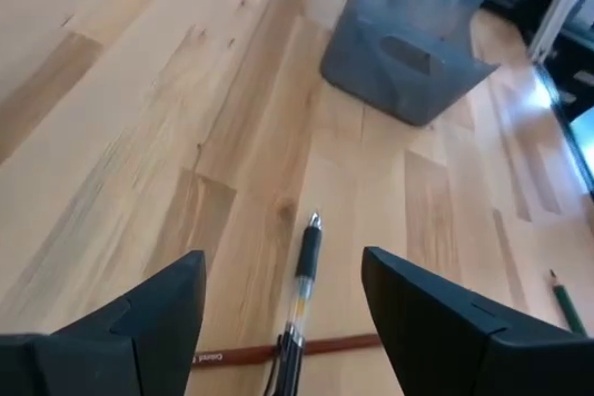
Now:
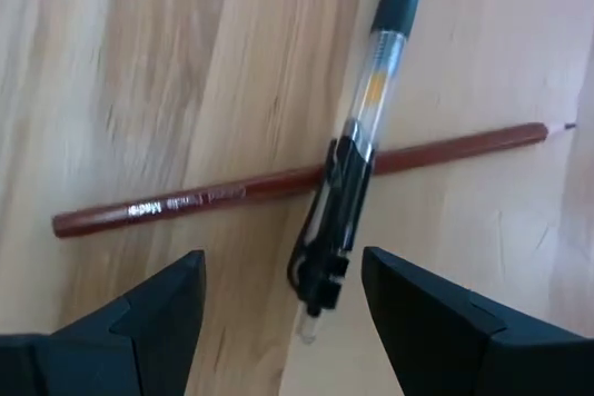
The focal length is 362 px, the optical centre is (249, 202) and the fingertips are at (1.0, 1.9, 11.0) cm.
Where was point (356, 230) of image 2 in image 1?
[297, 390]
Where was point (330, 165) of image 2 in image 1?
[279, 348]
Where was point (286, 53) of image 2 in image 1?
[248, 282]
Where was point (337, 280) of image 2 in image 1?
out of view
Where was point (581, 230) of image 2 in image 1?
out of view
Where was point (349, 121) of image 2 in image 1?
[288, 324]
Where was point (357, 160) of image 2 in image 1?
[294, 347]
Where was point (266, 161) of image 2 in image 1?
[234, 340]
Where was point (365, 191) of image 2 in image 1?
[300, 366]
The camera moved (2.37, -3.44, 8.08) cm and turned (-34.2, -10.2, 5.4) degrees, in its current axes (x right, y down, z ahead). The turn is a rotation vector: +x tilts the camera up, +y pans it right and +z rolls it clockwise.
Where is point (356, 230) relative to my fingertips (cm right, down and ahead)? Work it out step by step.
In image 1: (297, 390)
Lens distortion: small
Without the rotation = (297, 390) rotated by (34.2, 10.2, -5.4) degrees = (364, 154)
Parallax in y = 154 - 230 = -76 px
Pixels from centre = 154 - 202 = -48 px
Depth = (focal length * move down - pixels from centre * move ahead) / parallax = (362 * (-3.44) - (-48) * 8.08) / (-76) = (-1245.28 - (-387.84)) / (-76) = -857.44 / (-76) = 11.3 cm
Right of the camera = (x - centre x) * depth / focal length = (356 - 249) * 11.3 / 362 = 3.3 cm
Down from the camera = (y - centre y) * depth / focal length = (230 - 202) * 11.3 / 362 = 0.9 cm
Offset = (right, down, depth) - fingertips = (3.3, 0.9, 11.3) - (1.0, 1.9, 11.0) = (2.3, -1.0, 0.3) cm
Would the fingertips close on that exact spot? maybe
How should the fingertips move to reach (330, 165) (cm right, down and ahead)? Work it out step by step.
In image 1: (279, 348)
Lens distortion: small
Without the rotation = (279, 348) rotated by (34.2, 10.2, -5.4) degrees = (347, 118)
Parallax in y = 118 - 165 = -47 px
Pixels from centre = 118 - 202 = -84 px
Depth = (focal length * move down - pixels from centre * move ahead) / parallax = (362 * (-3.44) - (-84) * 8.08) / (-47) = (-1245.28 - (-678.72)) / (-47) = -566.56 / (-47) = 12.1 cm
Right of the camera = (x - centre x) * depth / focal length = (330 - 249) * 12.1 / 362 = 2.7 cm
Down from the camera = (y - centre y) * depth / focal length = (165 - 202) * 12.1 / 362 = -1.2 cm
Offset = (right, down, depth) - fingertips = (2.7, -1.2, 12.1) - (1.0, 1.9, 11.0) = (1.7, -3.1, 1.1) cm
Would the fingertips close on that exact spot? no
